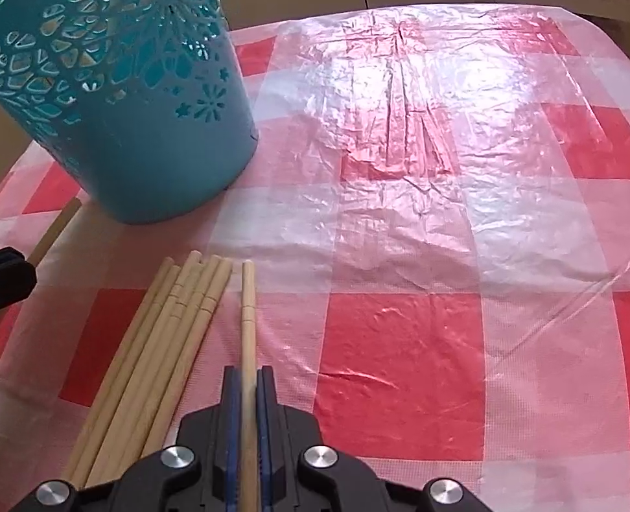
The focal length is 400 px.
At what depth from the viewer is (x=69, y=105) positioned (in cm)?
12.1

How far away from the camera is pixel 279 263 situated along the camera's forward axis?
0.16 m

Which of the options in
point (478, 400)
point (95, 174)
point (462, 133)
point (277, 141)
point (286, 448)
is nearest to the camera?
point (286, 448)

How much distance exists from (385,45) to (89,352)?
0.25 m

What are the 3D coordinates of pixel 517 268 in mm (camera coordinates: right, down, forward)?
(75, 3, 133)

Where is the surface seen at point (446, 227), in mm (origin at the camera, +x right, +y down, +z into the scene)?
(52, -12, 151)

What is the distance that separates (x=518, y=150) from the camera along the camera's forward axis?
166mm

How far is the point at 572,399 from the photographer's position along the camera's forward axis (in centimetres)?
10.2

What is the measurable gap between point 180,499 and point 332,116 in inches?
7.49

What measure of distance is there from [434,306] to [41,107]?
0.16 m

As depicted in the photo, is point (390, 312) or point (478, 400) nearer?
point (478, 400)

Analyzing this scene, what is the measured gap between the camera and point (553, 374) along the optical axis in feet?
0.36

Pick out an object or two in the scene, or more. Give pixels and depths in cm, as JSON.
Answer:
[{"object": "plastic-covered checked cloth", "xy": [472, 210], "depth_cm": 15.2}]

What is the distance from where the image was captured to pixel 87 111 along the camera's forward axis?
126 millimetres

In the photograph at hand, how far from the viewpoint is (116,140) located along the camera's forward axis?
14.2 cm

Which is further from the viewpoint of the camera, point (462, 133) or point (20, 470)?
point (462, 133)

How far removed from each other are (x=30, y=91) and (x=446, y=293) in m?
0.17

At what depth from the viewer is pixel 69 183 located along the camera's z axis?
0.761ft
